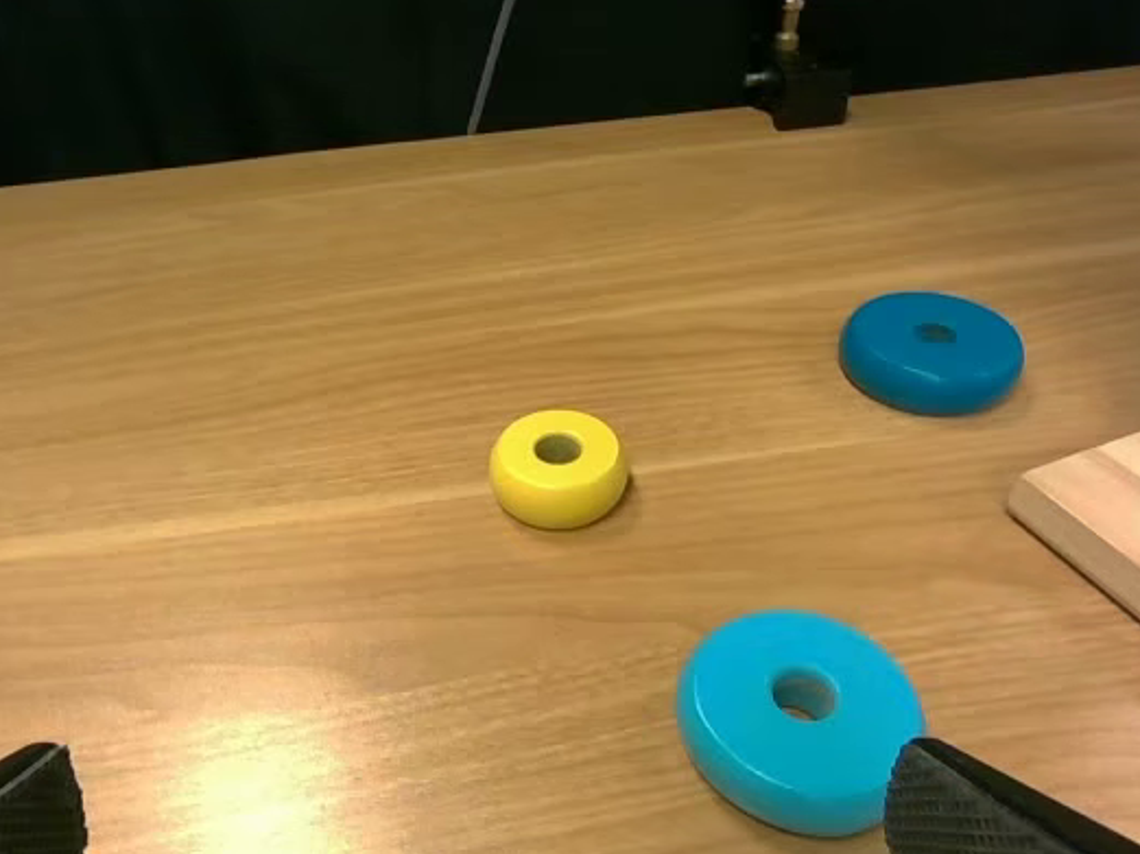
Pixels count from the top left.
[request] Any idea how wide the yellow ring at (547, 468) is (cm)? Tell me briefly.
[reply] About 4.7 centimetres, judging by the image.
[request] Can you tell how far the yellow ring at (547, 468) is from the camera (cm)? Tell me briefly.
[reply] Roughly 29.0 centimetres from the viewpoint.
